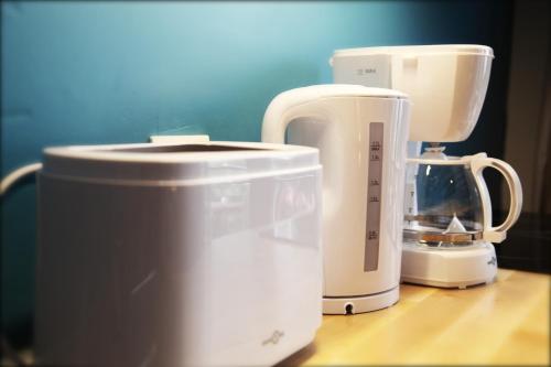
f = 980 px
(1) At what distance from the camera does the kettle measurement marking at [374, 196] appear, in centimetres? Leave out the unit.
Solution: 98.9
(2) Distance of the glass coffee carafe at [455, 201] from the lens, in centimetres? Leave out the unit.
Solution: 116.5
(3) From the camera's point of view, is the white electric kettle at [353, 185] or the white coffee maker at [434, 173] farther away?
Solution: white coffee maker
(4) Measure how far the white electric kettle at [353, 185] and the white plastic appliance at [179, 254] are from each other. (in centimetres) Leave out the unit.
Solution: 26.9
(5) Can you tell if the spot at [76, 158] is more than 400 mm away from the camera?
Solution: yes
